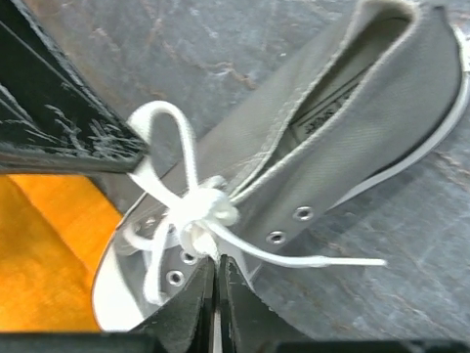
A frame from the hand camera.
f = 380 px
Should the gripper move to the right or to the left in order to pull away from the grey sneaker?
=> Left
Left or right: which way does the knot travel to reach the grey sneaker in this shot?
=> Right
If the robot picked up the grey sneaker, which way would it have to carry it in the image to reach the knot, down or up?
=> Down
